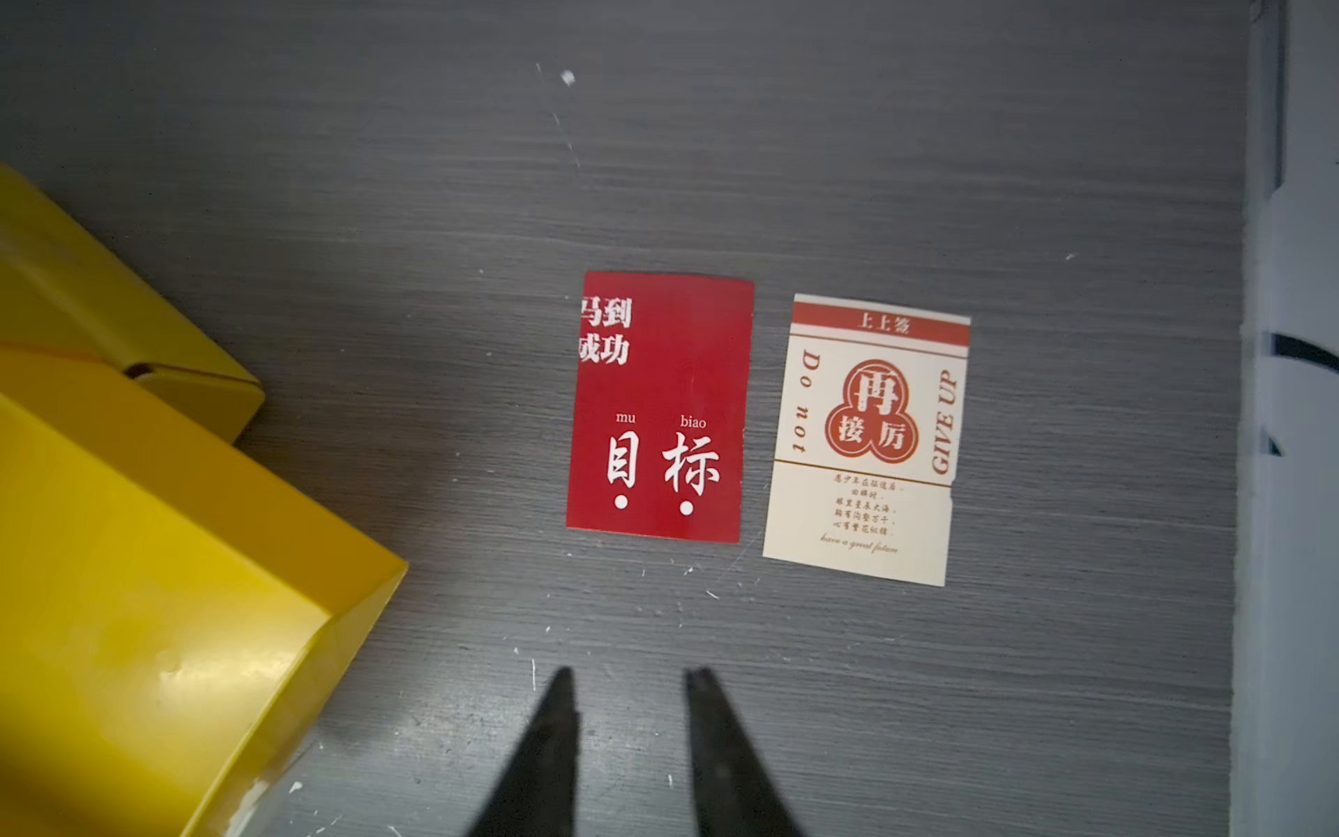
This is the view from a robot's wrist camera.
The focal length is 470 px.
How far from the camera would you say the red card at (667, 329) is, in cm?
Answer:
26.9 centimeters
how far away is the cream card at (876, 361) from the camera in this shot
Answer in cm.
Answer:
26.1 centimeters
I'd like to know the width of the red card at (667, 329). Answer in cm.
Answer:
9.6 centimeters
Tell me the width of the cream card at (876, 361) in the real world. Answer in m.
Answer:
0.098 meters
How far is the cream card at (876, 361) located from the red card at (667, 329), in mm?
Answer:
118 millimeters
